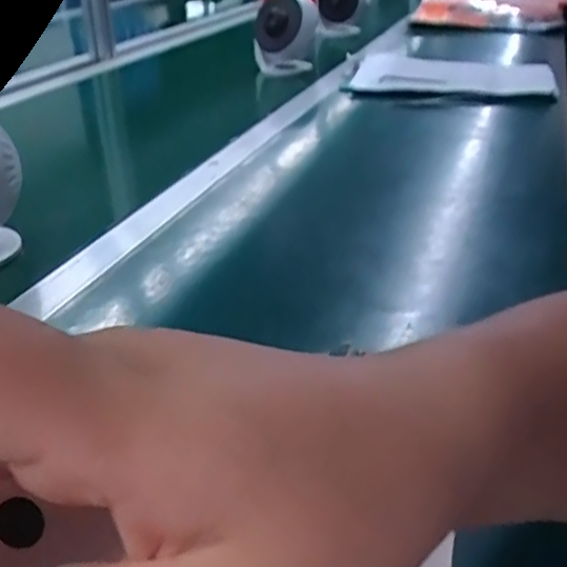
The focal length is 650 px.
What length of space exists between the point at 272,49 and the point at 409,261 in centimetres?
69.9

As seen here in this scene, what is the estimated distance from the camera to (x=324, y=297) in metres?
0.486

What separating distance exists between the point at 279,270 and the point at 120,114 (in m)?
0.872

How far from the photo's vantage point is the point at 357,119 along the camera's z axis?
3.297ft

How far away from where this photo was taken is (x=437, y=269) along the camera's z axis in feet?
1.699

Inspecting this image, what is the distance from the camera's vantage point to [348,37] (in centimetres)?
147.2

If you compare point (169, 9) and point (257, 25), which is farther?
point (169, 9)

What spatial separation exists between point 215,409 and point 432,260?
0.444 metres

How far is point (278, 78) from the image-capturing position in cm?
115.6

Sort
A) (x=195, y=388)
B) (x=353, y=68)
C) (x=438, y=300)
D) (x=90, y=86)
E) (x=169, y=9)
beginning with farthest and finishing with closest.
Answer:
(x=169, y=9) → (x=90, y=86) → (x=353, y=68) → (x=438, y=300) → (x=195, y=388)

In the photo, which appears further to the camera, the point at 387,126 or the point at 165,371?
the point at 387,126

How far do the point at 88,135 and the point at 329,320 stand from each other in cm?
92.5

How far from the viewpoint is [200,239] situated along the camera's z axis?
22.06 inches

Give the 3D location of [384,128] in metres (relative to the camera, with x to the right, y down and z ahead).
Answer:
(0.153, -0.235, 0.990)

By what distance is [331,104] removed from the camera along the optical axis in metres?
1.018

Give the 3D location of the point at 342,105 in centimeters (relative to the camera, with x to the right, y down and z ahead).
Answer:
(9.1, -27.5, 100.6)

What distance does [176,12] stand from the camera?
2.670 m

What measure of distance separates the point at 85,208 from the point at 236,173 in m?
0.691

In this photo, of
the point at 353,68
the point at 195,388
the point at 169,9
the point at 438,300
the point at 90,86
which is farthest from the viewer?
the point at 169,9

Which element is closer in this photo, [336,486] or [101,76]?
[336,486]

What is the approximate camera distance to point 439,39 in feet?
5.861

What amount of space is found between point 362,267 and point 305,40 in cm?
69.6

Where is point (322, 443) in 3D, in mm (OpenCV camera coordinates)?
(6, 26, 107)
